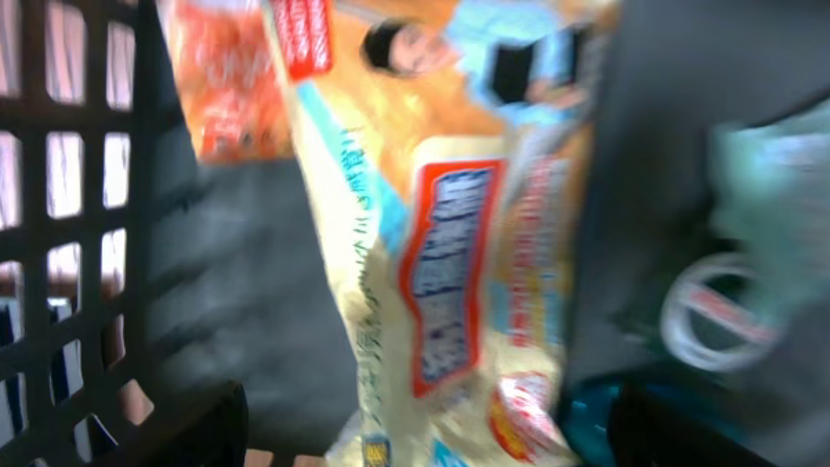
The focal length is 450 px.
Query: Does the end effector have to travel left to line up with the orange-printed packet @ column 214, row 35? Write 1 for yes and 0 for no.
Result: 1
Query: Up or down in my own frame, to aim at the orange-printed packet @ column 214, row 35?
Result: Camera frame says up.
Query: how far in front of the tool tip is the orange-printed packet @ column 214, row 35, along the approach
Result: Roughly 9.4cm ahead of the tips.
